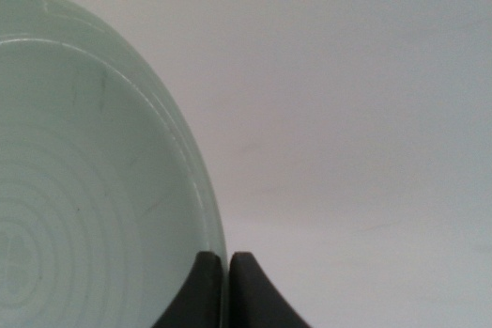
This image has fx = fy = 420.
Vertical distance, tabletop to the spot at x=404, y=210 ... 0 centimeters.
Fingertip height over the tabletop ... 15 centimeters.
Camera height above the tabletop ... 27 centimeters.
